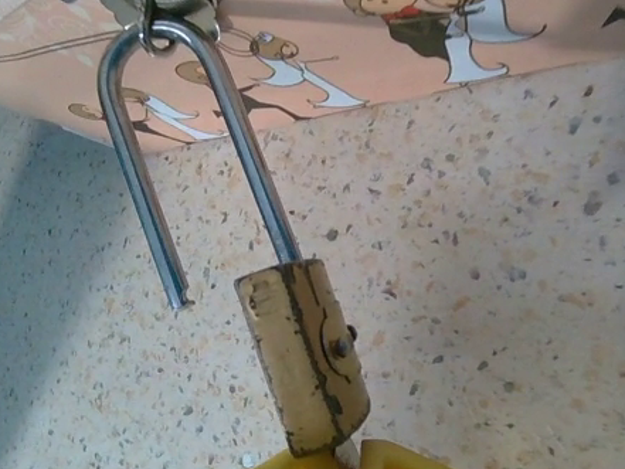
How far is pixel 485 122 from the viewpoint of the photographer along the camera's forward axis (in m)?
0.12

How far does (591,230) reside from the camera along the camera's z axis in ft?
0.32

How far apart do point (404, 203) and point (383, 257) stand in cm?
1.3

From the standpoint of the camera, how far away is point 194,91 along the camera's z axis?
0.15m

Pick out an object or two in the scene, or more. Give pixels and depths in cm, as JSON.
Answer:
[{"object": "key", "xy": [347, 465], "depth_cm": 7.9}, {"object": "speckled bench", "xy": [573, 277], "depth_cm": 9.7}, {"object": "padlock", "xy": [305, 360], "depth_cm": 7.5}]

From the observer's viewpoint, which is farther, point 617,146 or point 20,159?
point 20,159

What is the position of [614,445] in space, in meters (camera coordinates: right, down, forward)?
(0.050, 0.035, 0.086)

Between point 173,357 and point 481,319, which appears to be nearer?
point 481,319

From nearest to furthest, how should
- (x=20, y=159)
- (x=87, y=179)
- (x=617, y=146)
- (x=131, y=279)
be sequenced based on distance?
(x=617, y=146) → (x=131, y=279) → (x=87, y=179) → (x=20, y=159)

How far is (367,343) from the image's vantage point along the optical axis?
0.411 feet

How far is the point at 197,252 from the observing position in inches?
7.07

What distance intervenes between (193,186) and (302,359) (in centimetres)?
12.6

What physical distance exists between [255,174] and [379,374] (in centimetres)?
5.6

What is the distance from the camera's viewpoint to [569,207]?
10.1cm

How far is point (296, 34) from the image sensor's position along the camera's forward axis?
0.11 m

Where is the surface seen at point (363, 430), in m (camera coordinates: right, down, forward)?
(0.011, 0.043, 0.120)

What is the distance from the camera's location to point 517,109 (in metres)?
0.11

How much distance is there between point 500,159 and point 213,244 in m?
0.10
